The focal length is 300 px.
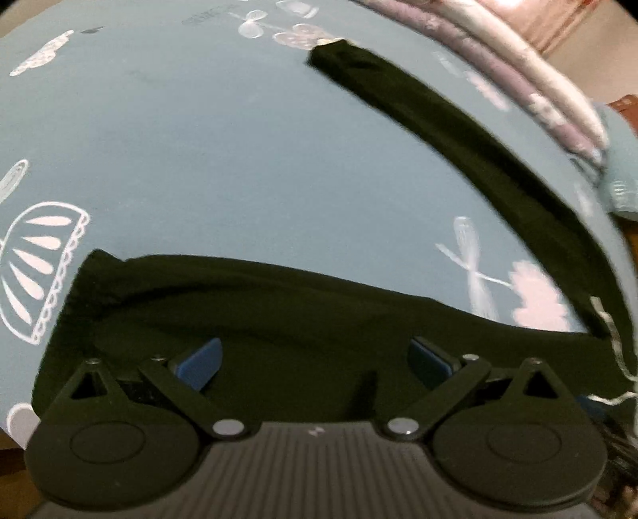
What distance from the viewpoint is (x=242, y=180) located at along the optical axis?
210 mm

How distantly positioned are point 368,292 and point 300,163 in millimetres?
120

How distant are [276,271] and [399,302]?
3.45 inches

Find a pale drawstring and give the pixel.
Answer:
(619, 348)

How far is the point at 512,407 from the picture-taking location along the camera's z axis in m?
0.059

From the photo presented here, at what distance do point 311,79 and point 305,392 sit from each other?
0.324 metres

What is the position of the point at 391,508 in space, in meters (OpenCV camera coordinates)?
(0.013, 0.041, 0.037)

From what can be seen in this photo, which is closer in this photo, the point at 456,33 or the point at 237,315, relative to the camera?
the point at 237,315

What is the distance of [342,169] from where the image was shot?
24.7 cm

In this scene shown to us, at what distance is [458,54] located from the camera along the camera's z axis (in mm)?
636

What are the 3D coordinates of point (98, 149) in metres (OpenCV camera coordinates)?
(-0.175, -0.098, 0.180)

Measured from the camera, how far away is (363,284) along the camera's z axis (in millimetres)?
198

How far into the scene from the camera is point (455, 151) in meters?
0.320

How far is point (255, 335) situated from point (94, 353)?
0.095 m

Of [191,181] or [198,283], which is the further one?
[191,181]

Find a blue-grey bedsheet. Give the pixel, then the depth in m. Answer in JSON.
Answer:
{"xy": [239, 159], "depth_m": 0.216}

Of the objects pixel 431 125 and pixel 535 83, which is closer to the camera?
pixel 431 125

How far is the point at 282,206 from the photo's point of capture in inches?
8.32

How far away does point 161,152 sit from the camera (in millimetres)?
197
